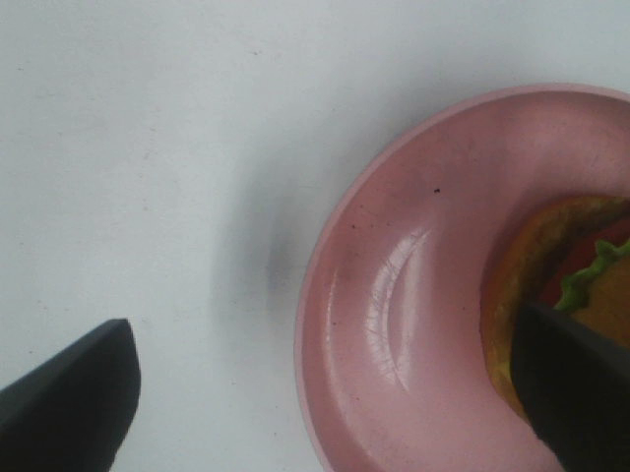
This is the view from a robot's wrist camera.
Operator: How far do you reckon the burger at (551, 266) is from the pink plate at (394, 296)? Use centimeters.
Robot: 6.4 cm
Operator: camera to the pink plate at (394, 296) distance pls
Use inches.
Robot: 8.6 in
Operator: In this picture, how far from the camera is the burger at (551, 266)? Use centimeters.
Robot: 19.7 cm
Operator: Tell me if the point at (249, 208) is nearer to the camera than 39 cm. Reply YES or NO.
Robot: YES
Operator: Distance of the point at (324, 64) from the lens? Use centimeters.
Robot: 21.3 cm
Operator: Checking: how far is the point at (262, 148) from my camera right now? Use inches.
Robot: 8.4 in
